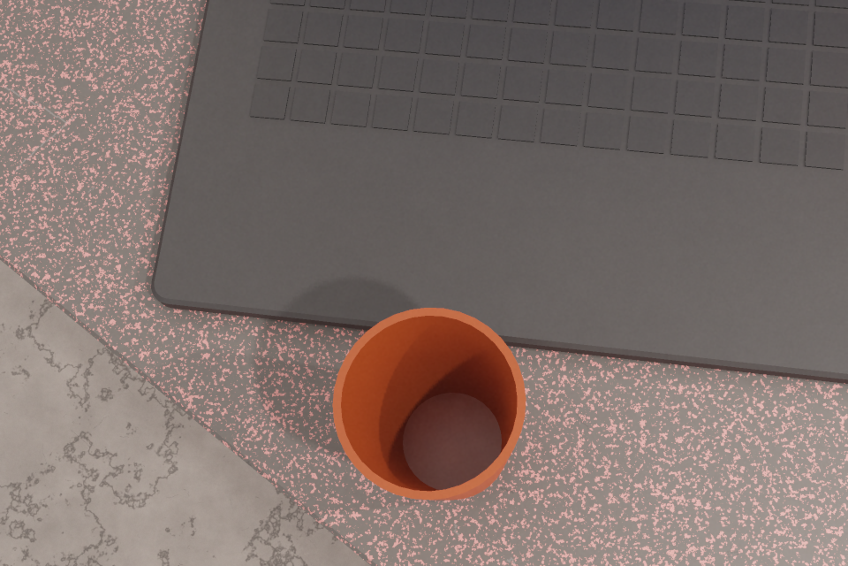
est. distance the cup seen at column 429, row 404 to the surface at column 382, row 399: 47 mm
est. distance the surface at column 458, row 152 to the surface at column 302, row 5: 105 mm
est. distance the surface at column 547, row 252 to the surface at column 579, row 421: 74 mm
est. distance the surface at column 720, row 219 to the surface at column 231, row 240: 214 mm
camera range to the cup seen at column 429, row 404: 559 mm
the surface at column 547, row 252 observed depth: 563 mm
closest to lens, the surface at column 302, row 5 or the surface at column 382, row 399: the surface at column 382, row 399
